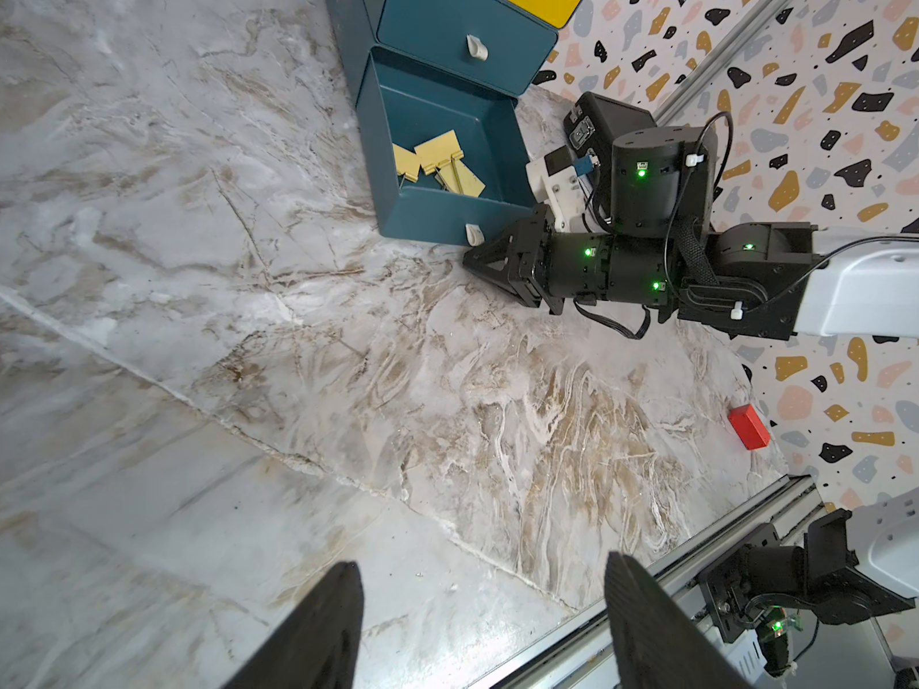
Homework: in the wrist camera image, how far above or below the gripper axis is the yellow clip at [406, 159]?
A correction of 7.9 cm up.
Based on the wrist camera, what up or down move of the end effector aligns it with the teal drawer at [421, 27]?
Estimate: 18.4 cm up.
how far do I still have to push forward to be even with the yellow clip at [406, 159]
Around 39.1 cm to go.
tcp to the teal drawer at [421, 27] along the approach axis, how far
39.3 cm.
